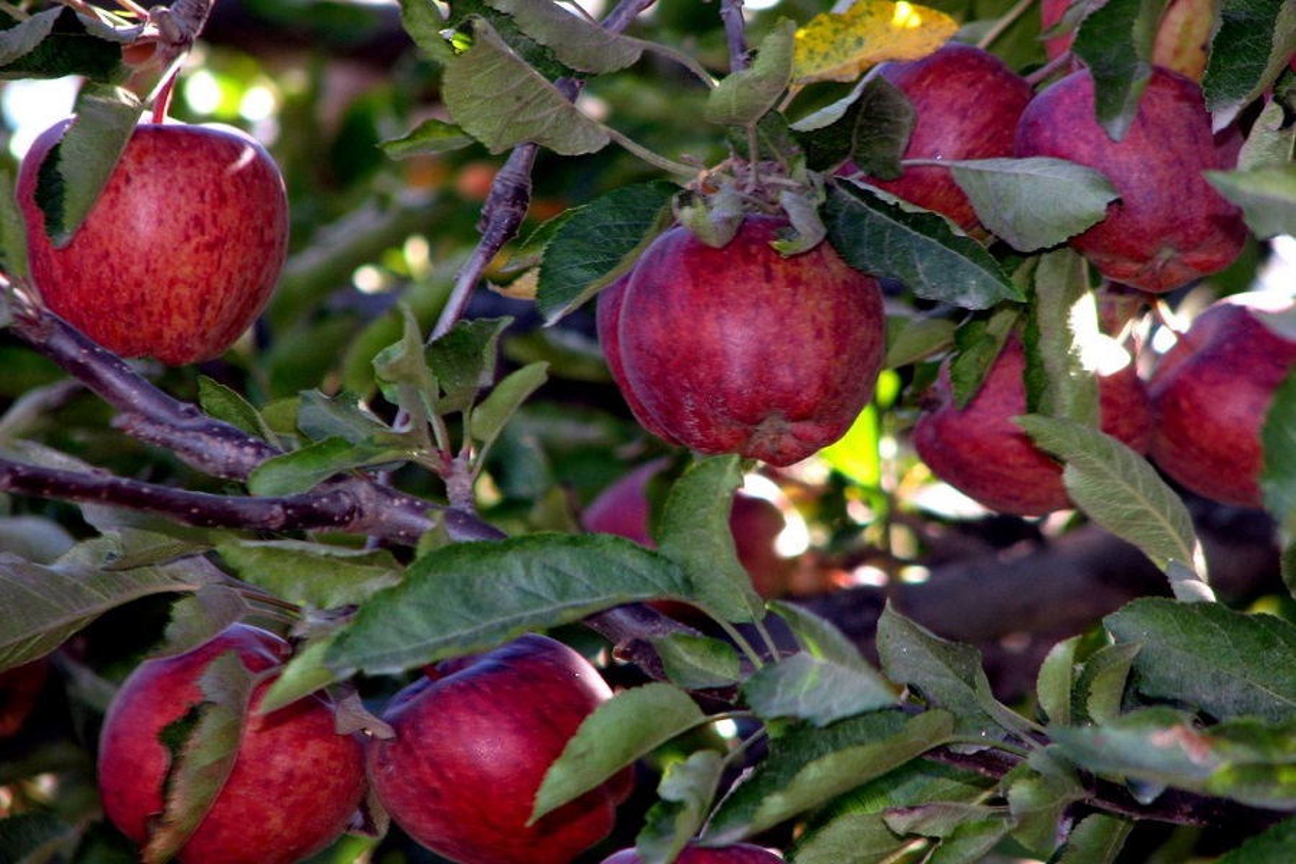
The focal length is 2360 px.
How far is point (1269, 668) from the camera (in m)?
0.597
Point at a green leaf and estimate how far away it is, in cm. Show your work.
Position in the image: (498, 596)
Edge pixels: (337, 640), (671, 562)
Span in pixels = √((671 - 337)² + (640 - 562)²) = 343 px
True span ≈ 8.1 cm
Depth = focal length × true span / span in pixels = 2360 × 8.1 / 343 = 55.7 cm
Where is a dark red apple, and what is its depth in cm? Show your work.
Position in the image: (743, 343)
Edge pixels: (602, 326), (882, 363)
Span in pixels = √((882 - 602)² + (363 - 326)²) = 282 px
True span ≈ 7.6 cm
Depth = focal length × true span / span in pixels = 2360 × 7.6 / 282 = 63.6 cm
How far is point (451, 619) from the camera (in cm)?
54.7
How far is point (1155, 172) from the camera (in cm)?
65.2
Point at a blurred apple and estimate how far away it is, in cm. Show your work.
Position in the image: (1002, 445)
Edge pixels: (919, 451), (1149, 414)
Span in pixels = √((1149 - 919)² + (451 - 414)²) = 233 px
True span ≈ 7.5 cm
Depth = focal length × true span / span in pixels = 2360 × 7.5 / 233 = 76.0 cm
